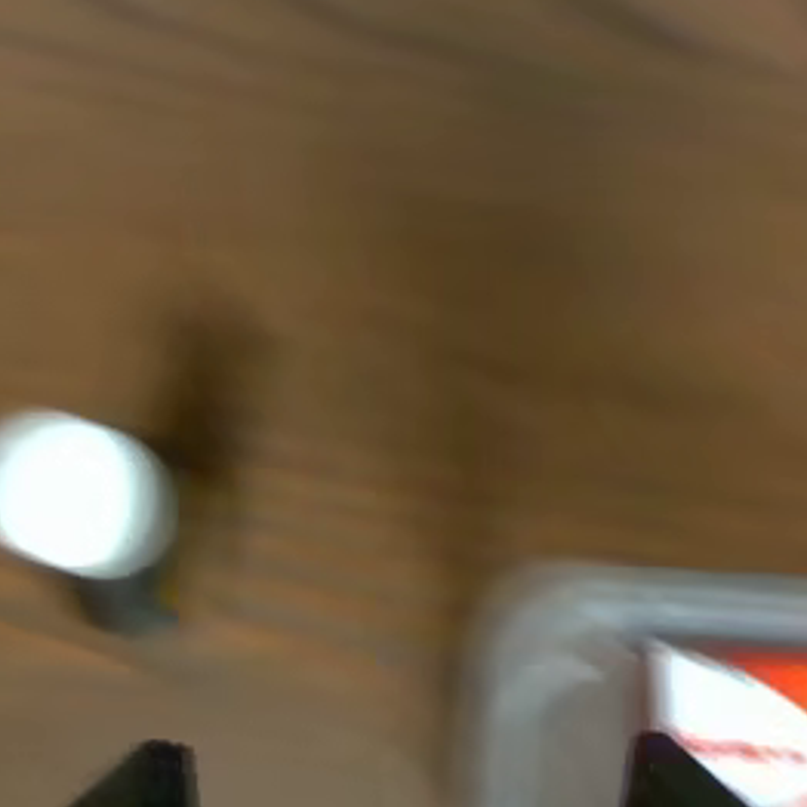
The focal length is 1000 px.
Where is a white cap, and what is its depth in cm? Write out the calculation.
Position in the image: (72, 503)
Edges: (46, 565), (94, 422)
Size in pixels = sqrt((94 - 46)**2 + (565 - 422)**2) = 151 px
Physical size ~ 3.0 cm
Depth = focal length * physical size / size in pixels = 1000 * 3.0 / 151 = 19.9 cm
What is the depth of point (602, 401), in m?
0.320
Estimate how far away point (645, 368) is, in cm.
32.3
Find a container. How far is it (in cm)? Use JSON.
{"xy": [577, 617], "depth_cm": 30.4}
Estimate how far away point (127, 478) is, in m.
0.199
